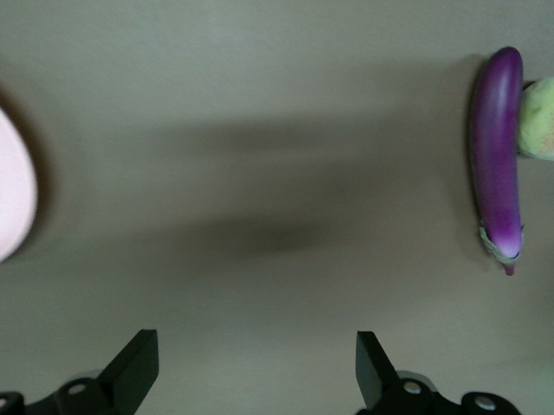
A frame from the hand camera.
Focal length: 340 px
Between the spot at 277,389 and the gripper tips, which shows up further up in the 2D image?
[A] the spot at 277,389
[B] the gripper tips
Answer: B
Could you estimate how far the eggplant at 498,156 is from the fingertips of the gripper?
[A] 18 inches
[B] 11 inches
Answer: B
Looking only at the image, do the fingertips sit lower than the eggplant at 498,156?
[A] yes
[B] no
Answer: A
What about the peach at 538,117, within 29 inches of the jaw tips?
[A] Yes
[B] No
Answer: A
